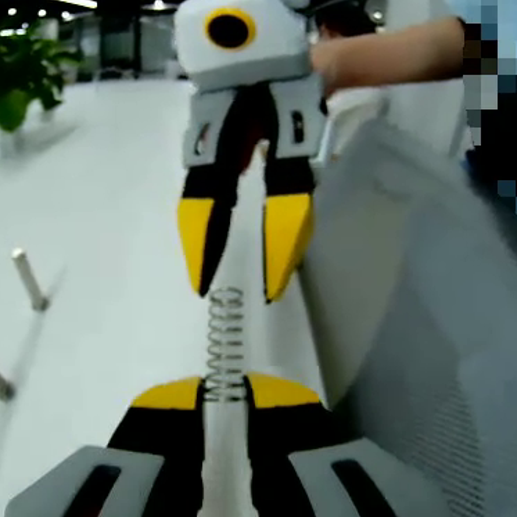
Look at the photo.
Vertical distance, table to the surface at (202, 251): 9.5 cm
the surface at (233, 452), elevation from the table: 0.0 cm
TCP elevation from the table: 6.8 cm
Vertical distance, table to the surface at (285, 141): 14.2 cm
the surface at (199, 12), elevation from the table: 20.6 cm
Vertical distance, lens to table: 18.3 cm
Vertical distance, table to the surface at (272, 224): 11.3 cm
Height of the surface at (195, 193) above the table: 11.2 cm
